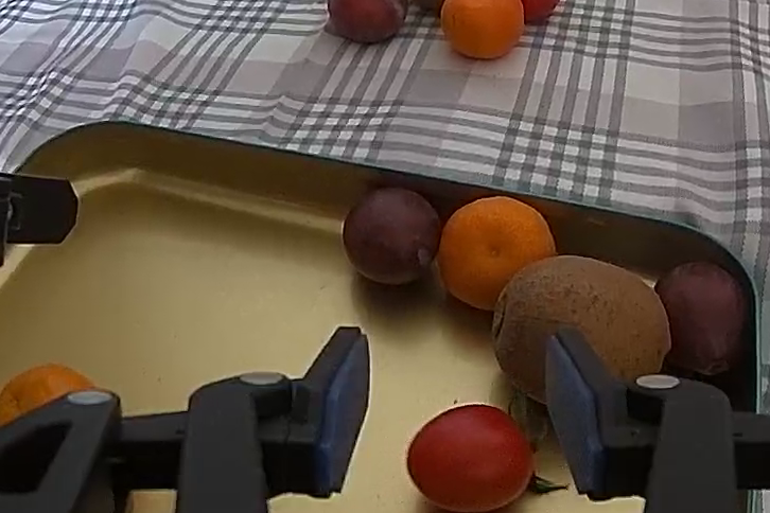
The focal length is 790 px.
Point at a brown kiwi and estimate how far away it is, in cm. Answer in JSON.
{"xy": [607, 301], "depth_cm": 25.0}
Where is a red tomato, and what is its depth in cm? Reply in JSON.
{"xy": [471, 459], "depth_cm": 21.4}
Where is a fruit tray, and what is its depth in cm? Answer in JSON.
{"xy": [200, 263], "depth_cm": 32.0}
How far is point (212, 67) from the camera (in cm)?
40.5
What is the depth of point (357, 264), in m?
0.305
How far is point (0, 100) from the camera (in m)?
0.404
